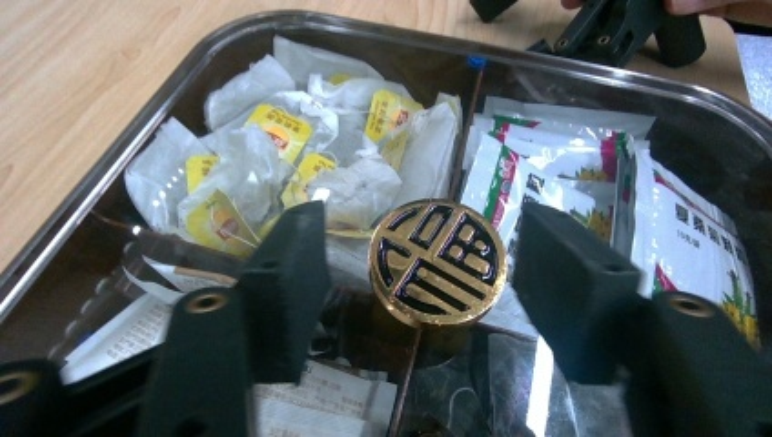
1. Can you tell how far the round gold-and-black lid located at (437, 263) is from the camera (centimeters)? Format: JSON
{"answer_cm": 9.3}
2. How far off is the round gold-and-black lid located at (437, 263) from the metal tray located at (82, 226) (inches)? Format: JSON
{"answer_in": 5.0}
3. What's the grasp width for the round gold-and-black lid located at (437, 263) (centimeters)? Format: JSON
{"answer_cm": 3.2}
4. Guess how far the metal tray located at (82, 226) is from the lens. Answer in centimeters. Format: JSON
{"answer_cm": 13.7}
